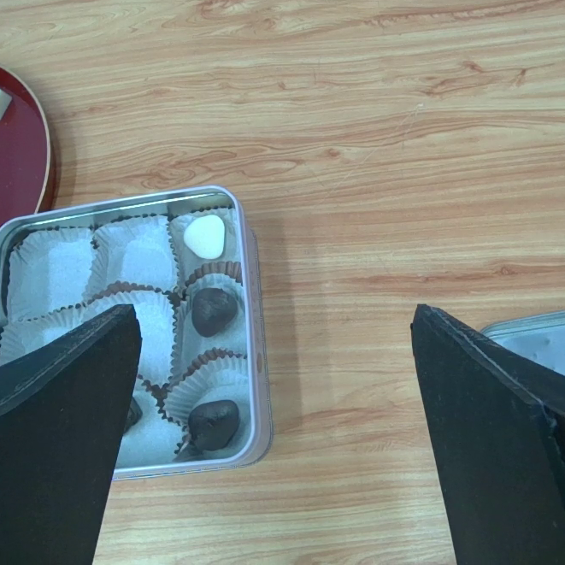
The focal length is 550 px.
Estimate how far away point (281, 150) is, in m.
0.454
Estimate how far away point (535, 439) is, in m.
0.077
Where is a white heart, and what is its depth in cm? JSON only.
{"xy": [204, 234], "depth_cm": 40.6}
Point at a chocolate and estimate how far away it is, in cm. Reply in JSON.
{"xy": [212, 301], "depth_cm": 38.3}
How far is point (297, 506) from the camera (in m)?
0.348
